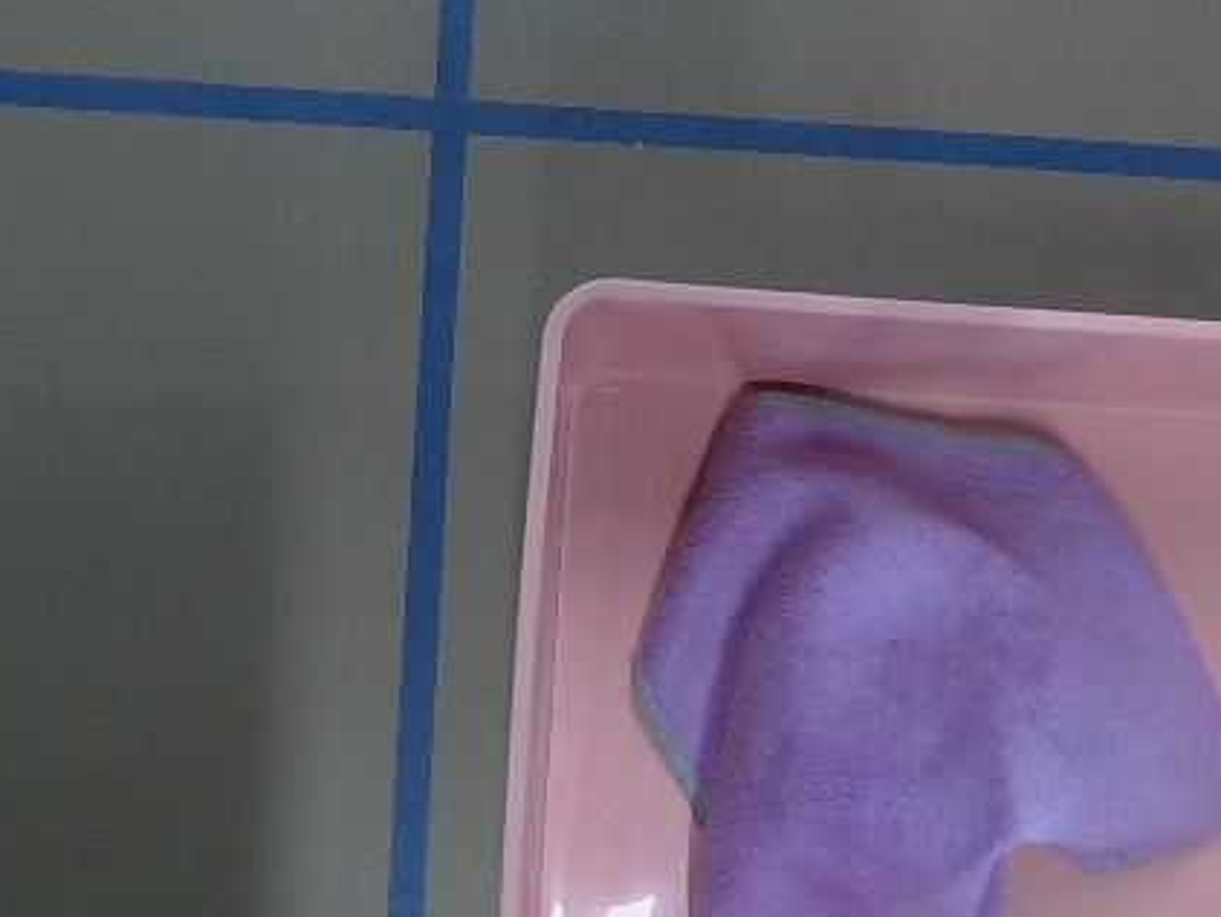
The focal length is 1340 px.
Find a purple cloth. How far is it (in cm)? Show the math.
Position in the image: (918, 660)
Edge pixels: (701, 853), (1110, 502)
Span in pixels = sqrt((1110 - 701)^2 + (853 - 502)^2) = 539 px
Physical span ≈ 15.1 cm
Distance from the camera = focal length * physical span / span in pixels = 1340 * 15.1 / 539 = 37.5 cm
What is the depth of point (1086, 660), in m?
0.36
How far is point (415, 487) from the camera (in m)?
0.38
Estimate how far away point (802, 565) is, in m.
0.36
